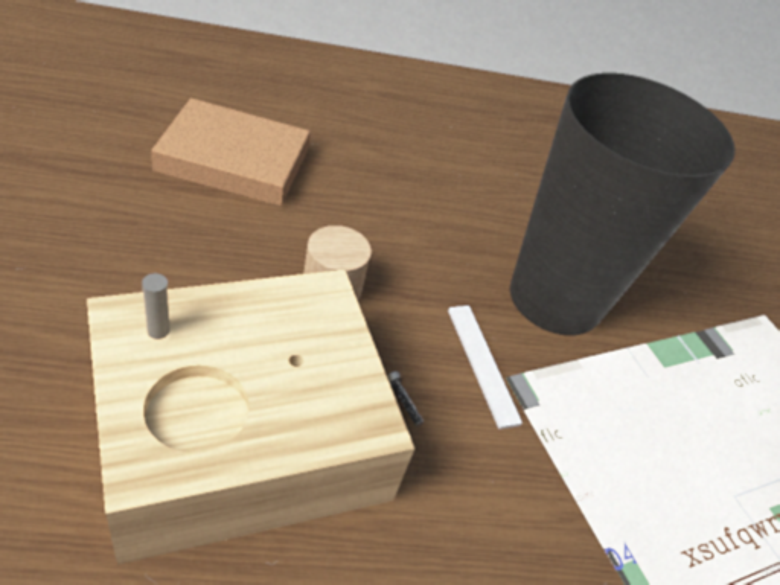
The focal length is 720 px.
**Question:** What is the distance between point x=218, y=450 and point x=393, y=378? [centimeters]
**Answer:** 11.9 cm

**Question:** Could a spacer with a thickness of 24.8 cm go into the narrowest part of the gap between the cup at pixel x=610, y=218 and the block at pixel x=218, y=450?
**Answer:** No

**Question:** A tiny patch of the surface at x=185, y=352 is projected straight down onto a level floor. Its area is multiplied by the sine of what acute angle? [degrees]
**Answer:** 90 deg

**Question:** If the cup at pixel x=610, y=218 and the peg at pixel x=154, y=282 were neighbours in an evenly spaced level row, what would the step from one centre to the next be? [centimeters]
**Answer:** 25.0 cm

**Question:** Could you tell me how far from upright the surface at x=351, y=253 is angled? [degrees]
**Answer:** 90 deg

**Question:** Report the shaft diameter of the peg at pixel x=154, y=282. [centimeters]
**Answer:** 1.0 cm

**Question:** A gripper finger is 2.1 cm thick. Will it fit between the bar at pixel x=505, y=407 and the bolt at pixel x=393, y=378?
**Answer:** Yes

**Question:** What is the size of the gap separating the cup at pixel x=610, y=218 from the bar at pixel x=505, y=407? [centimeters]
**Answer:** 3.2 cm

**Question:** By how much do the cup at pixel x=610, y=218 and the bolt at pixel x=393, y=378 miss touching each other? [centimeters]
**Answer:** 10.0 cm

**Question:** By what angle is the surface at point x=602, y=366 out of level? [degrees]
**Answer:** 0 deg

